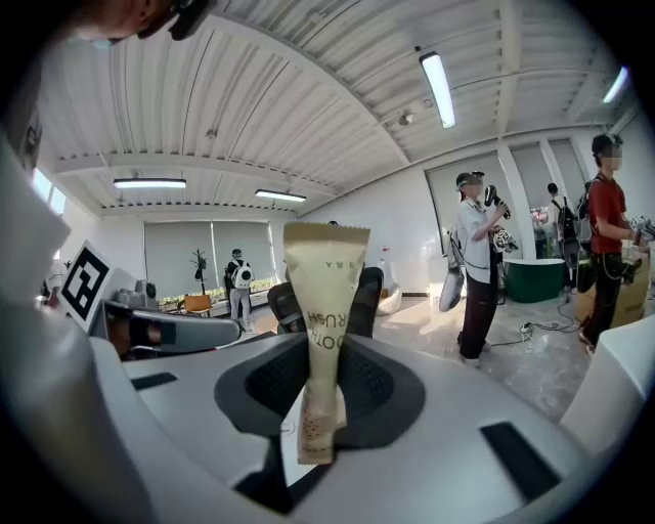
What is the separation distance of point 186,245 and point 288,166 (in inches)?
121.56

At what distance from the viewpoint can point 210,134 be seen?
1.32 m

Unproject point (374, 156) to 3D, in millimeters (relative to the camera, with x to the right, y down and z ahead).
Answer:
(886, -1961, 2554)

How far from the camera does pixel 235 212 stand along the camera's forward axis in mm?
3747

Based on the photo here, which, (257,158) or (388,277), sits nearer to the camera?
(257,158)

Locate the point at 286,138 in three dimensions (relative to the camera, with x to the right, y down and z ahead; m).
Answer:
(-0.596, -1.745, 1.865)

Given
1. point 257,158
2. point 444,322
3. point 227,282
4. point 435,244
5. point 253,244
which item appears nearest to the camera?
point 444,322

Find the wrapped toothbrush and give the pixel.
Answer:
(325,306)

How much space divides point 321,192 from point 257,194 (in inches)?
58.52

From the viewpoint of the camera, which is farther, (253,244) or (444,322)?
(253,244)

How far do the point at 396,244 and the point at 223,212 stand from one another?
430.6cm

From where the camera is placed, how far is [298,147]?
2.12 m

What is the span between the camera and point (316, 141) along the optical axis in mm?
2043

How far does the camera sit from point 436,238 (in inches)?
102.68

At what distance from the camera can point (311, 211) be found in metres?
4.68

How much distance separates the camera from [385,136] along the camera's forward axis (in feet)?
5.90

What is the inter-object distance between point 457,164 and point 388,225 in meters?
1.91

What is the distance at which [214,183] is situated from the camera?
2485 mm
